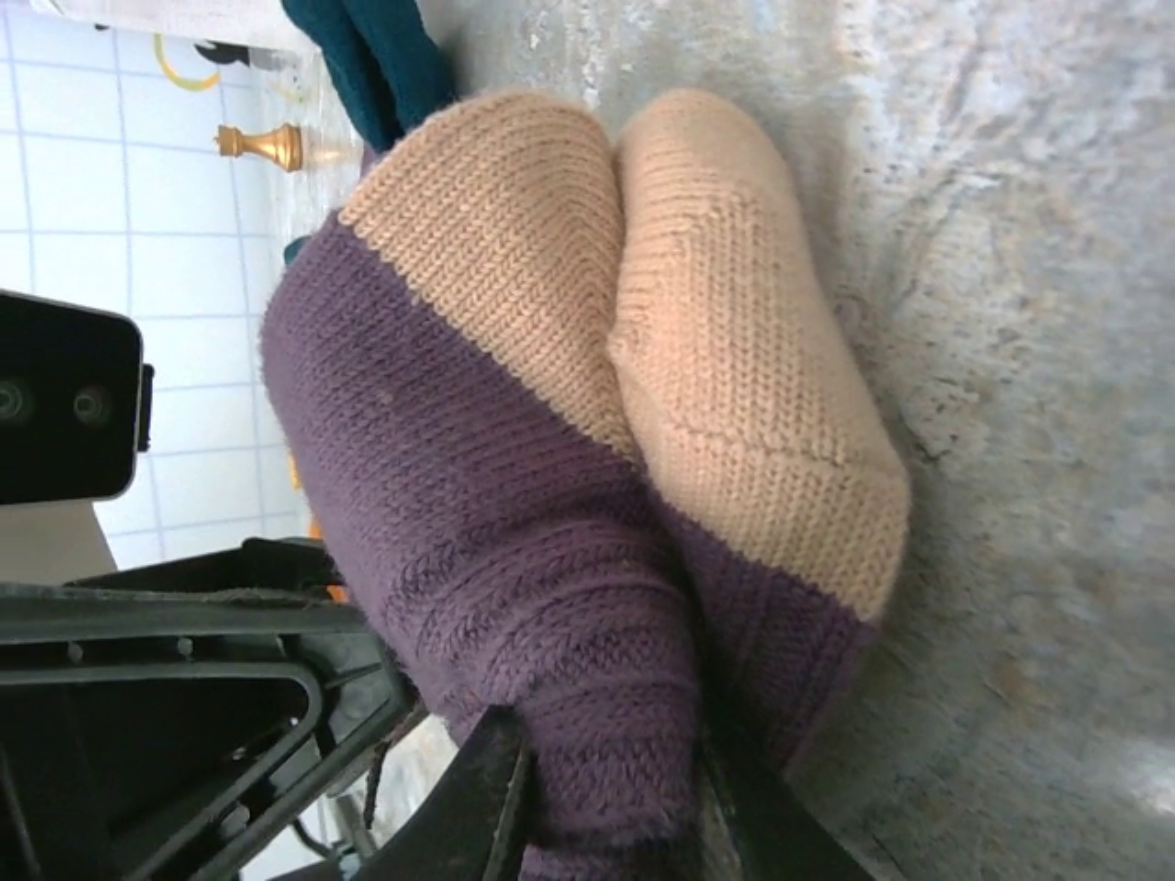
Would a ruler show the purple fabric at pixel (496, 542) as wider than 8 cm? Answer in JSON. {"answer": false}
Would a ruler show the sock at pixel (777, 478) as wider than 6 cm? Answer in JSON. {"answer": false}
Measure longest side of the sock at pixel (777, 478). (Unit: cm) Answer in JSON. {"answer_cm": 7.2}
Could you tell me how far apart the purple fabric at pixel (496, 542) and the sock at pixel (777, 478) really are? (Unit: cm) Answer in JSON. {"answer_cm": 3.2}
